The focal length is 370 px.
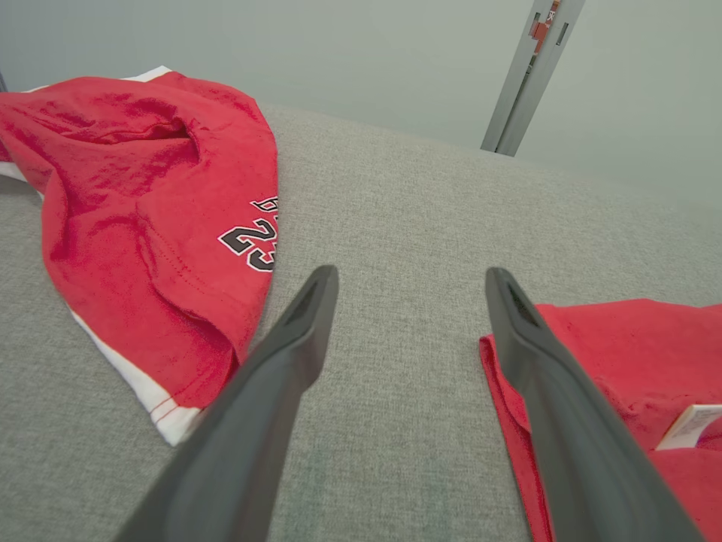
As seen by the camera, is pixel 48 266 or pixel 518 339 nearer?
pixel 518 339

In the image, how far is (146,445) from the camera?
0.153 meters

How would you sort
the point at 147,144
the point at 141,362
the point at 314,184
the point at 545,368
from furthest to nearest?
the point at 314,184 > the point at 147,144 > the point at 141,362 > the point at 545,368

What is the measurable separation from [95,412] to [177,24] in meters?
0.725

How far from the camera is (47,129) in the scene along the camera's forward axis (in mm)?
231

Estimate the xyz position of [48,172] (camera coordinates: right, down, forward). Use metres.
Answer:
(-0.178, -0.056, 0.219)

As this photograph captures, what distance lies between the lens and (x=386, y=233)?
0.255m

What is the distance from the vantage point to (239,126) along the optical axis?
11.26 inches

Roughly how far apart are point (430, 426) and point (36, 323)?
0.190 m

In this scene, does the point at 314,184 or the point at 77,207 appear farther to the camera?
the point at 314,184

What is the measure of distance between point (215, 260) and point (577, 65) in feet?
2.317

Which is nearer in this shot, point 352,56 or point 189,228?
point 189,228

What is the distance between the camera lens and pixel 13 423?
15.3cm

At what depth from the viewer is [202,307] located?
0.173 meters

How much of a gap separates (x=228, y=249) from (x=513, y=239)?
7.89 inches

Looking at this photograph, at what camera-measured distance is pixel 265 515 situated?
67mm

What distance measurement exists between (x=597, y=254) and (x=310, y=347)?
0.280 meters

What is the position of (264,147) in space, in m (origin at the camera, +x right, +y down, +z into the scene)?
(-0.071, -0.092, 0.277)

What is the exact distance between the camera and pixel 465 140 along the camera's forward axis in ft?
2.331

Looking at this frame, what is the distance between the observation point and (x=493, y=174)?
359mm

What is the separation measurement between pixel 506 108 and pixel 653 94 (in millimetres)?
272

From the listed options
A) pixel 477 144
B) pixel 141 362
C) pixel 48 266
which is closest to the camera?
pixel 141 362

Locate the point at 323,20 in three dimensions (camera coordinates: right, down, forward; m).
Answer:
(-0.065, -0.426, 0.612)
